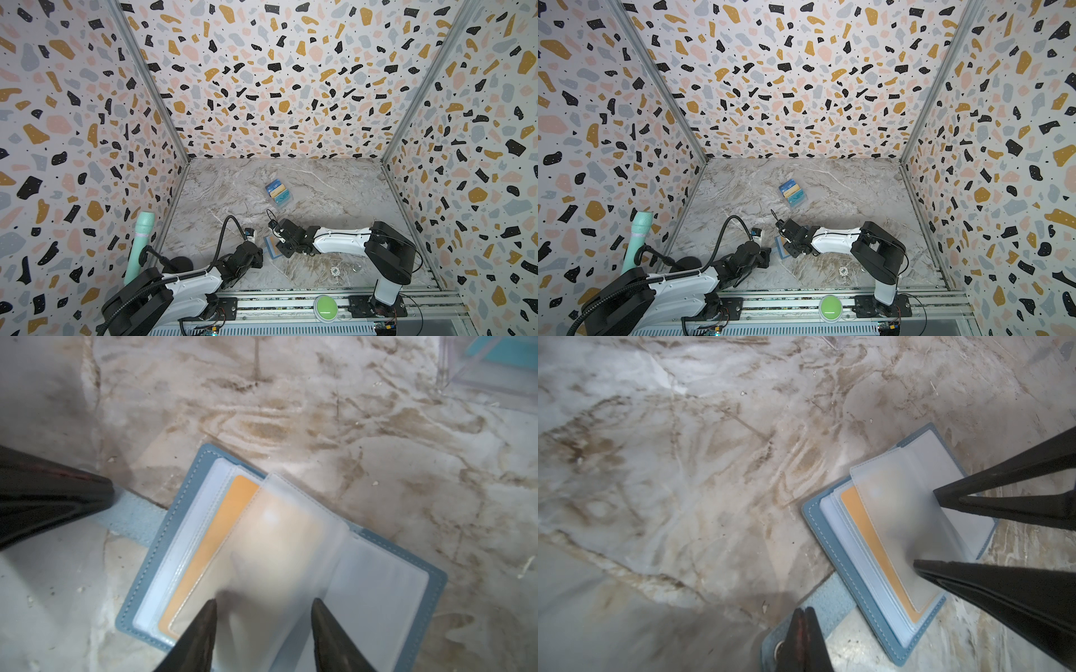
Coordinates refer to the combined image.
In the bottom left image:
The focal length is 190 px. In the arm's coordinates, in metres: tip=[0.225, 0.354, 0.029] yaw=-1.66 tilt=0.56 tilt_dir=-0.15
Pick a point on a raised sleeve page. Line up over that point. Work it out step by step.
Raised sleeve page: pixel (290, 539)
Where the gripper would land: (262, 608)
Offset right in the picture ≈ 0.014 m
Offset up in the picture ≈ 0.032 m
Picture right, in the arm's axes = (cos(yaw), sin(yaw)) = (cos(-1.66), sin(-1.66)) = (-0.089, -0.996)
Picture up, in the arm's axes = (-sin(yaw), cos(yaw)) = (0.996, -0.089)
Move = offset right · picture right + offset up · picture up = 0.014 · (-0.089, -0.996) + 0.032 · (0.996, -0.089) = (0.031, -0.017) m
Target = tip + move = (0.225, 0.354) + (0.031, -0.017) = (0.256, 0.337) m
Distance to move = √(0.031² + (-0.017)²) = 0.035 m
Already lined up (within 0.02 m)? 0.035 ≥ 0.02, so no
